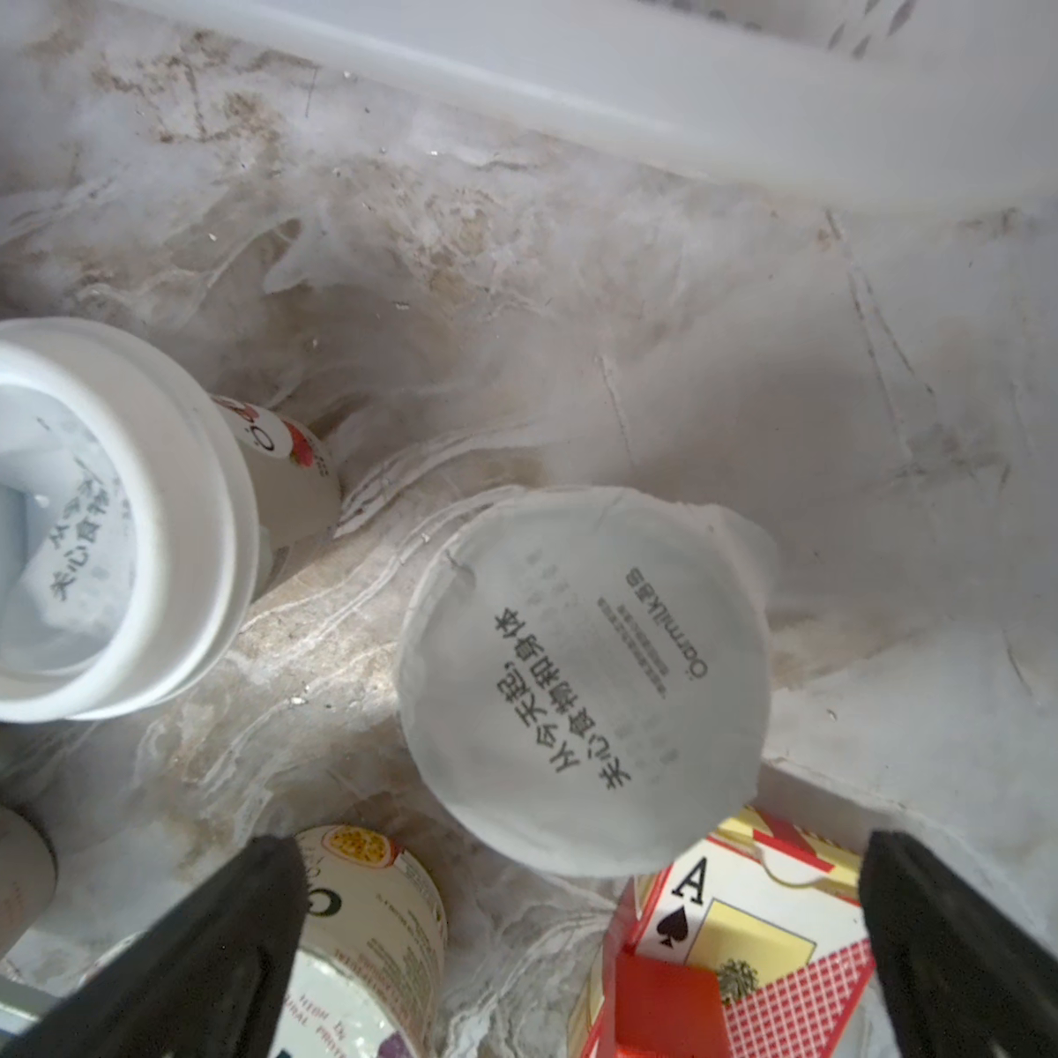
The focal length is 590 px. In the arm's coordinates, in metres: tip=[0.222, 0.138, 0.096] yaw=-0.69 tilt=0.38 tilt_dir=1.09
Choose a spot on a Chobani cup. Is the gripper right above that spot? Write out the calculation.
Chobani cup: pixel (372, 938)
Going straight down, the gripper lands at: (598, 796)
Offset right in the picture ≈ -0.061 m
Offset up in the picture ≈ -0.054 m
Picture right, in the arm's axes = (cos(yaw), sin(yaw)) = (cos(-0.69), sin(-0.69)) = (0.771, -0.637)
Picture up, in the arm's axes = (-sin(yaw), cos(yaw)) = (0.637, 0.771)
Move = offset right × picture right + offset up × picture up = -0.061 × (0.771, -0.637) + (-0.054) × (0.637, 0.771) = (-0.081, -0.003) m
Target = tip + move = (0.222, 0.138) + (-0.081, -0.003) = (0.141, 0.135) m
Length of the move = √((-0.081)² + (-0.003)²) = 0.081 m
Lined up (within 0.02 m)? 0.081 ≥ 0.02, so no
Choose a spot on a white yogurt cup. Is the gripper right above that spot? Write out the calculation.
White yogurt cup: pixel (225, 482)
Going straight down, the gripper lands at: (598, 796)
Offset right in the picture ≈ -0.070 m
Offset up in the picture ≈ 0.056 m
Picture right, in the arm's axes = (cos(yaw), sin(yaw)) = (cos(-0.69), sin(-0.69)) = (0.771, -0.637)
Picture up, in the arm's axes = (-sin(yaw), cos(yaw)) = (0.637, 0.771)
Move = offset right × picture right + offset up × picture up = -0.070 × (0.771, -0.637) + 0.056 × (0.637, 0.771) = (-0.018, 0.088) m
Target = tip + move = (0.222, 0.138) + (-0.018, 0.088) = (0.204, 0.226) m
Length of the move = √((-0.018)² + 0.088²) = 0.090 m
Lined up (within 0.02 m)? 0.090 ≥ 0.02, so no
